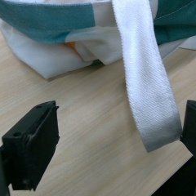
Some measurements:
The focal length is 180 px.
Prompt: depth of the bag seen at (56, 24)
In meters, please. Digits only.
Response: 0.122

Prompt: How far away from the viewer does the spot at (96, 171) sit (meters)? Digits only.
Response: 0.156

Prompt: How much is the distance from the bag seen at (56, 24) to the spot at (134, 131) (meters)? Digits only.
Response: 0.115

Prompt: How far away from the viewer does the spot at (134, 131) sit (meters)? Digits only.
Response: 0.171

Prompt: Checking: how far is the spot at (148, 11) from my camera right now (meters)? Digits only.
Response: 0.106

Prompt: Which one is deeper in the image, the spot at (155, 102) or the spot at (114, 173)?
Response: spot at (114, 173)

